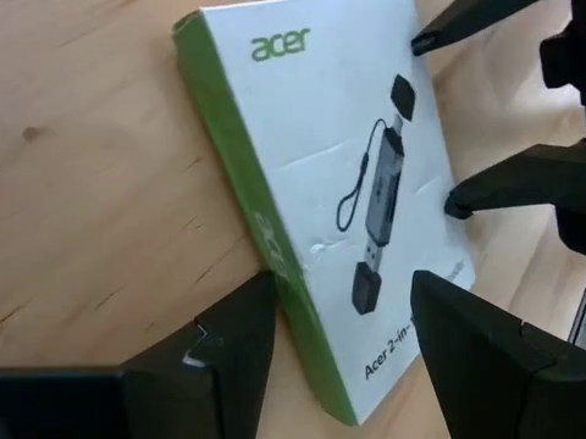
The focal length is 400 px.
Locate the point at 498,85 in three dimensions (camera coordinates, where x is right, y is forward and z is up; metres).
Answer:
(0.112, 0.208, 0.073)

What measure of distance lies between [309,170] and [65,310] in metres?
0.065

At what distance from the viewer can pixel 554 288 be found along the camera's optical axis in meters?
0.265

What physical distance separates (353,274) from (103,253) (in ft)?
0.219

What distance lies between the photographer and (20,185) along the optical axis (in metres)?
0.081

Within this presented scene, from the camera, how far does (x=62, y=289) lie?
0.086m

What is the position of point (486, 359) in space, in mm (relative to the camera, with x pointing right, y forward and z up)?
(33, 66, -24)

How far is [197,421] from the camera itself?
0.056m

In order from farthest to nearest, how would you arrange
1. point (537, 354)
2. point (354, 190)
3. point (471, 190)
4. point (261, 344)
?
point (471, 190), point (354, 190), point (261, 344), point (537, 354)

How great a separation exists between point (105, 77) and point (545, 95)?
0.266 meters

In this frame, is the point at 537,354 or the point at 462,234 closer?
the point at 537,354

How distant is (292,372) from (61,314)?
0.223 ft

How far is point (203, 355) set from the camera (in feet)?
0.209

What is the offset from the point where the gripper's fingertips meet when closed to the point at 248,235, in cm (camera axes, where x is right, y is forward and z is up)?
(-2.9, 0.5, 1.5)

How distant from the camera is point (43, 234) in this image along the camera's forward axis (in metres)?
0.083

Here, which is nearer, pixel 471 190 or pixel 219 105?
pixel 219 105

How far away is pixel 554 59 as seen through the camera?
17.5 cm

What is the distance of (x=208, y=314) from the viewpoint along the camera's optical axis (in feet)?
0.261

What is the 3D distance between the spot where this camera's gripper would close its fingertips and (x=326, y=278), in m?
0.008

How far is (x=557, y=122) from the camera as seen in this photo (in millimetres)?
264

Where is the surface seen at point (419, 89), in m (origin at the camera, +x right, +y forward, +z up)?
(0.047, 0.145, 0.048)

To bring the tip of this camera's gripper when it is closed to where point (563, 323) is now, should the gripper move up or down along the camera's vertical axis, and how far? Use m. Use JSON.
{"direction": "down", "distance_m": 0.057}

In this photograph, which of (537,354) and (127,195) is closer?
(537,354)

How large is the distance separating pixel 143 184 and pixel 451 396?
83mm

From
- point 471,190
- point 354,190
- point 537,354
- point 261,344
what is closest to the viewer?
point 537,354

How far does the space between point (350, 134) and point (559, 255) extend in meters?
0.237

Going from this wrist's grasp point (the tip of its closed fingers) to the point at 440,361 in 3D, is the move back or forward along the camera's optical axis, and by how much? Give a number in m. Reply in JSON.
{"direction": "back", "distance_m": 0.024}
